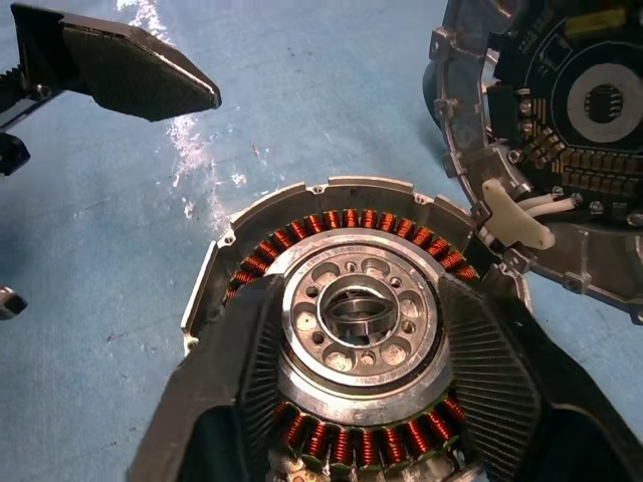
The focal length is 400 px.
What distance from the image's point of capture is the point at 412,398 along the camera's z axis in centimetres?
9.7

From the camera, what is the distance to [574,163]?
3.58 inches

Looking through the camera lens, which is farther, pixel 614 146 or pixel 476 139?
pixel 476 139

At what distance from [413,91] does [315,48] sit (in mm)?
77

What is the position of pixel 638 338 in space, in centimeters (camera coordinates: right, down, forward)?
(11.3, 3.4, 13.7)

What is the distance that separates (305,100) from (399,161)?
7.0 centimetres

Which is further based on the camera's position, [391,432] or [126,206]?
[126,206]

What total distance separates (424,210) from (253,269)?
0.197 ft

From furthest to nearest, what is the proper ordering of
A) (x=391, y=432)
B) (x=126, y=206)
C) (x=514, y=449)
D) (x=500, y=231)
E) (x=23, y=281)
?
(x=126, y=206)
(x=23, y=281)
(x=500, y=231)
(x=391, y=432)
(x=514, y=449)

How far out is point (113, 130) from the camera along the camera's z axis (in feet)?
0.710

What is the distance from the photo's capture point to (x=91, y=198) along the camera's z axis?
0.186 m

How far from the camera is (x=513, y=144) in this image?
0.105 m

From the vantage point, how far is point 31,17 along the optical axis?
122 mm

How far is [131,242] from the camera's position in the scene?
0.170m

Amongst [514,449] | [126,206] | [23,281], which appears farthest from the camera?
[126,206]

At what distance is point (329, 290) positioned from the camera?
4.49 inches

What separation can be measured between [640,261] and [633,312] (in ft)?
0.040

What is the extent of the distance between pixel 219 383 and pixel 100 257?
0.127 metres

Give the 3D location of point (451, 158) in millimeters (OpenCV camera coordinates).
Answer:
(41, -25, 121)

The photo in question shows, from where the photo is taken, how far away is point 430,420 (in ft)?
0.313

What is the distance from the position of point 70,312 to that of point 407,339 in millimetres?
127

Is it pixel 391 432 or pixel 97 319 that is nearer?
pixel 391 432

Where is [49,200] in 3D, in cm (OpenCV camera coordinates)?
(-12.7, -1.9, 18.6)
